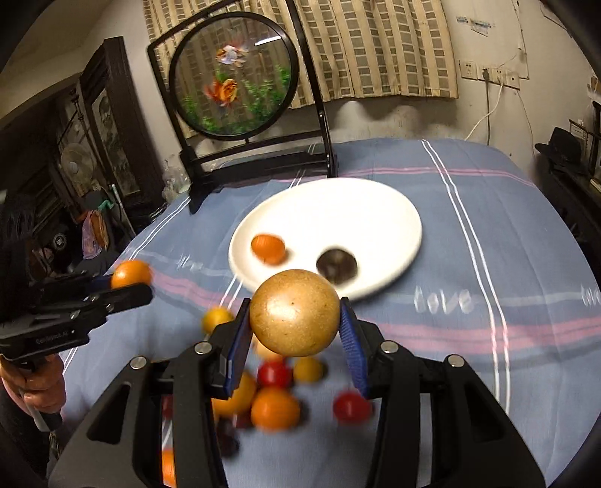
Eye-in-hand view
- Please determine whether the dark fruit @ x=336, y=264 is closer to the camera than the plate @ x=357, y=210. Write 1 for yes and 0 for no.
= 1
- Give the 3D distance separating the tan round fruit @ x=295, y=312 and the plate @ x=357, y=210. (in cm) Number only.
= 27.5
- Tell me how far into the scene the tan round fruit @ x=295, y=312 sits, measured from the camera. (in cm) Number only.
= 9.7
- Of pixel x=109, y=291 and pixel x=489, y=172, which lies nearer to the camera?
= pixel x=109, y=291
- Tell me the distance from the viewpoint to the blue striped tablecloth @ x=488, y=262. (in cm) Number only.
= 20.2
